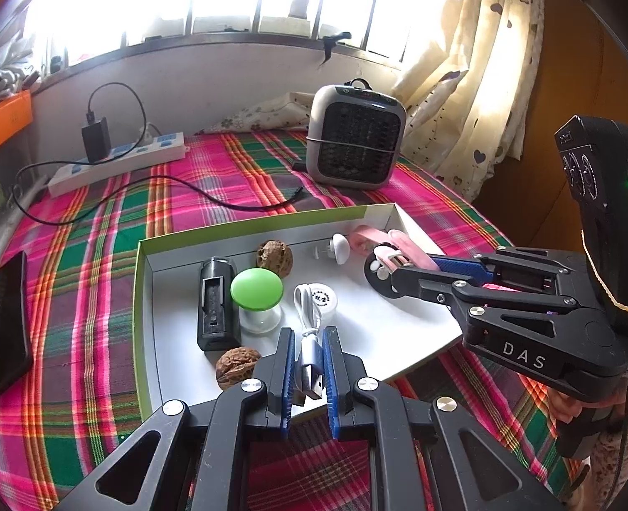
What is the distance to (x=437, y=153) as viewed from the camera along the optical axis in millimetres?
677

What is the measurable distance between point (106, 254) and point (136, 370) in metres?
0.155

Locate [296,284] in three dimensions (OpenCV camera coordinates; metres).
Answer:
(-0.014, 0.023, 0.200)

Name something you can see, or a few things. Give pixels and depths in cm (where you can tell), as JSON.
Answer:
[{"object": "black phone", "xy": [5, 323]}, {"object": "white coiled cable", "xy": [307, 314]}, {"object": "black rectangular battery holder", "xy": [217, 302], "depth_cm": 15.2}, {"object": "brown walnut", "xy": [237, 360], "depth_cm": 12.4}, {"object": "small white round jar", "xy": [321, 296]}]

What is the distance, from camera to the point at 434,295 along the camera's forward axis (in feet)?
0.418

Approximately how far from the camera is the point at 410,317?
19.4 centimetres

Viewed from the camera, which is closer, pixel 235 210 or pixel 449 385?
pixel 449 385

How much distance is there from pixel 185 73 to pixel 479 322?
0.577 m

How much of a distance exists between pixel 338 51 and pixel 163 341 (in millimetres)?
651

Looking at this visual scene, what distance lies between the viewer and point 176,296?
171 mm

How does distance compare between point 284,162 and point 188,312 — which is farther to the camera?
point 284,162

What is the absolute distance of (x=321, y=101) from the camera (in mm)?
258

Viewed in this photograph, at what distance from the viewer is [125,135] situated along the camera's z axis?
1.237 feet

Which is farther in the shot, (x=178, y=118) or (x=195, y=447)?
(x=178, y=118)

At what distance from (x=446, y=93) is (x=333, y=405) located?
638 millimetres

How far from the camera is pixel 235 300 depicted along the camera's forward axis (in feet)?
0.479

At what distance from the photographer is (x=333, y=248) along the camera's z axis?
8.31 inches

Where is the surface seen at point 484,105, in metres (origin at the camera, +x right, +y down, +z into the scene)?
(0.561, -0.501, 0.597)
